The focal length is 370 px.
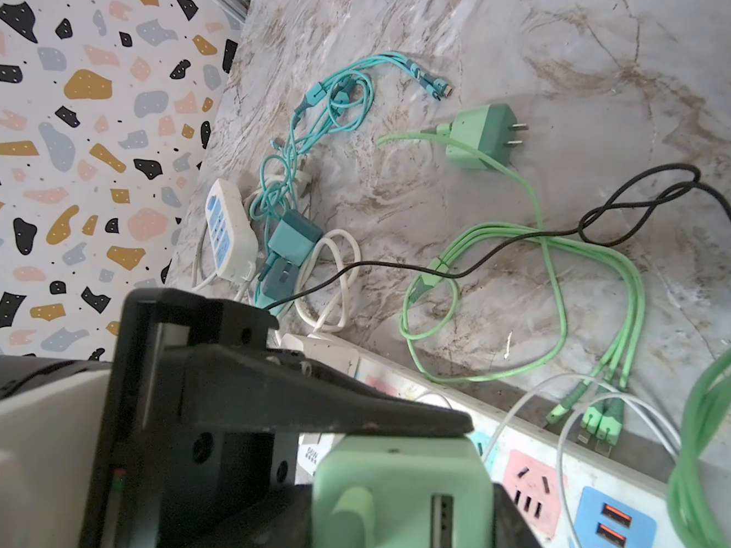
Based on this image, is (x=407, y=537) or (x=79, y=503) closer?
(x=407, y=537)

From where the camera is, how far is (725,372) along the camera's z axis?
6.95 inches

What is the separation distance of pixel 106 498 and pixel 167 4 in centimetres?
79.2

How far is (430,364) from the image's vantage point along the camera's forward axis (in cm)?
29.9

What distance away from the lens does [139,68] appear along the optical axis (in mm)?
672

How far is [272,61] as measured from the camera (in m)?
0.600

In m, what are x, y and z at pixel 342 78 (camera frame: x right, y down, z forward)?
(-0.023, -0.205, 0.434)

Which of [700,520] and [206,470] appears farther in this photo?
[700,520]

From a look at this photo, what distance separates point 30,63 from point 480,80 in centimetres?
64.3

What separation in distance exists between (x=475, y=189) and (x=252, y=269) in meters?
0.250

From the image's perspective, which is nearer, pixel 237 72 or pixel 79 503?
pixel 79 503

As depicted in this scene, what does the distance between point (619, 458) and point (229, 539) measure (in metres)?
0.213

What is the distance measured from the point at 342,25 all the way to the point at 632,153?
0.400 m

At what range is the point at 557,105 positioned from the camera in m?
0.276

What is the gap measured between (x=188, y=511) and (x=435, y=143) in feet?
1.057

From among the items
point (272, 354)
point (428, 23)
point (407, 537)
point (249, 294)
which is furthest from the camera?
point (249, 294)

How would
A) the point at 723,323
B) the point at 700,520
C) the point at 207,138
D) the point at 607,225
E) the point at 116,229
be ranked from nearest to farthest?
the point at 700,520 → the point at 723,323 → the point at 607,225 → the point at 116,229 → the point at 207,138

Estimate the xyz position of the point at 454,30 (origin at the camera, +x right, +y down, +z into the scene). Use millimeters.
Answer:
(88, -221, 365)

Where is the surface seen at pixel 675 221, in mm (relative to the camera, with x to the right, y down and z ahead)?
(188, -30, 208)

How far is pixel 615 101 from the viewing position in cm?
24.8

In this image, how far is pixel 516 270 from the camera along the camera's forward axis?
268mm

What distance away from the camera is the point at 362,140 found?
1.375 feet

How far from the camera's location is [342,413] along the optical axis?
101 millimetres
